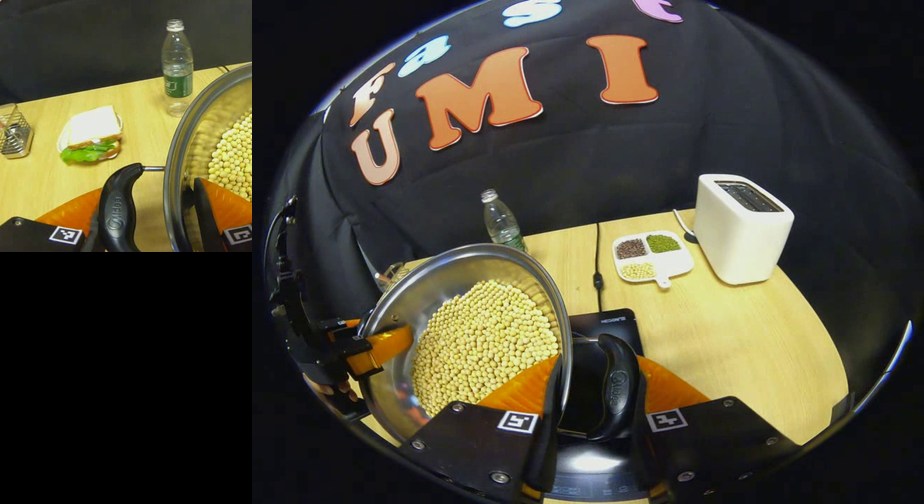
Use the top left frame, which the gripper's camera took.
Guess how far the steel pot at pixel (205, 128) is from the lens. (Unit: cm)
16.5 cm
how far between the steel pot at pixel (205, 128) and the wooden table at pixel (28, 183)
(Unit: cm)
33.5 cm
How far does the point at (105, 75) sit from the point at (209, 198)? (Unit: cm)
57.0 cm
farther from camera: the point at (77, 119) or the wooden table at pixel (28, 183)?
the point at (77, 119)
